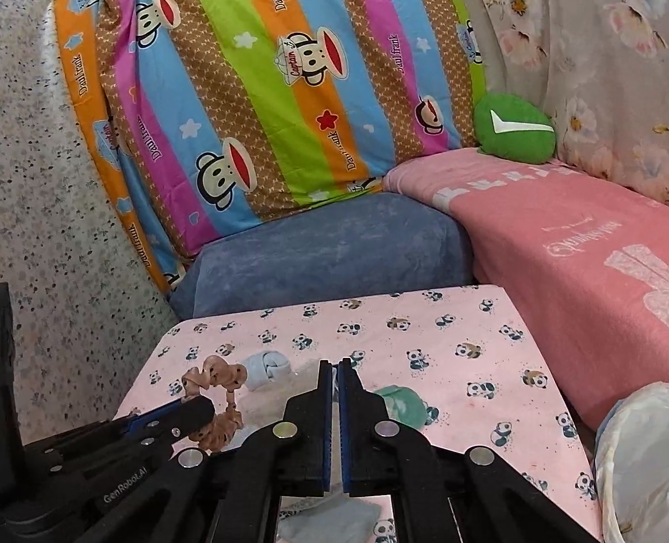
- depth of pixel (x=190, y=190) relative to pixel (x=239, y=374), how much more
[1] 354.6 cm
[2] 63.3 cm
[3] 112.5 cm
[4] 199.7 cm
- [2] 63.3 cm
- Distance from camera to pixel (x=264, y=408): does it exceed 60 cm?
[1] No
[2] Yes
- [1] No
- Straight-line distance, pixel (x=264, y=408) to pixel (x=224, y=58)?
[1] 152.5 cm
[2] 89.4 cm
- [2] 89.4 cm
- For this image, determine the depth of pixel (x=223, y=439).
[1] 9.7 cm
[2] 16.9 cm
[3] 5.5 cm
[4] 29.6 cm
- [2] 16.9 cm
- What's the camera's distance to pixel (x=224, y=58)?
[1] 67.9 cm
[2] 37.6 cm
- [1] 67.9 cm
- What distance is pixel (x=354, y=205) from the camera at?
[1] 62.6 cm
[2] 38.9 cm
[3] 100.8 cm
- [3] 100.8 cm
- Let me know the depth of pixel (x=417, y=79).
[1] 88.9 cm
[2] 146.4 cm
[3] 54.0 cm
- [1] 88.9 cm
